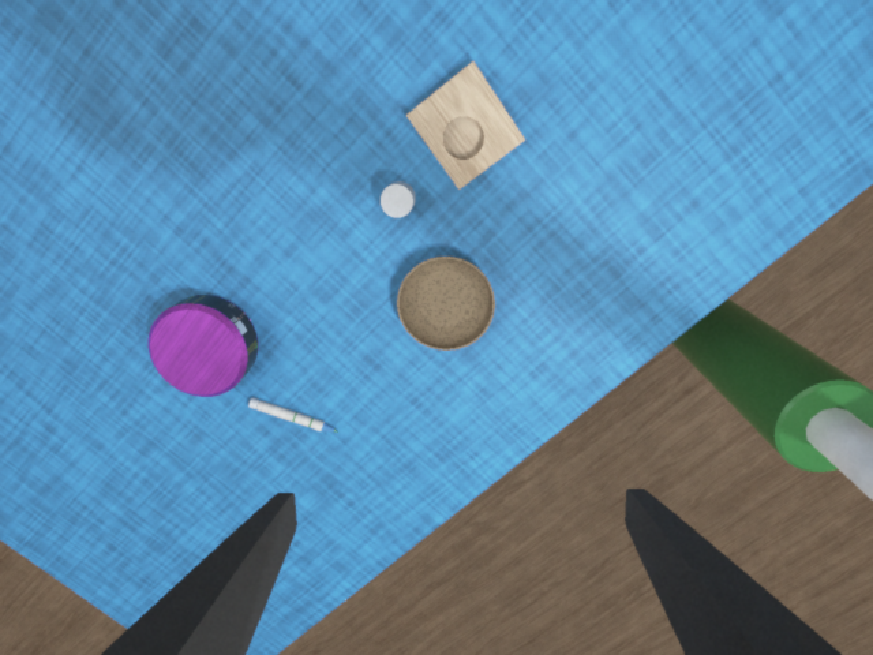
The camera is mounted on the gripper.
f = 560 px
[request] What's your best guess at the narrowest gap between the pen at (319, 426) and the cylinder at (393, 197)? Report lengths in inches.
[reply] 8.1
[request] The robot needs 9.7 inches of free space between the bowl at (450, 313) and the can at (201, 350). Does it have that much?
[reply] no
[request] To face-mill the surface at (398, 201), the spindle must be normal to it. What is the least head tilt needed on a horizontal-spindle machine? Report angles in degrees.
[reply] 90
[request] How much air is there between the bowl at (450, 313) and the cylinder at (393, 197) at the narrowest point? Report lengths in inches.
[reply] 1.5
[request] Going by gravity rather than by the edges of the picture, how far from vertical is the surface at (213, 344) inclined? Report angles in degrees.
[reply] 90
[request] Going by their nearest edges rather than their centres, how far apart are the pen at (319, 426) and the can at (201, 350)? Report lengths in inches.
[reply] 0.8
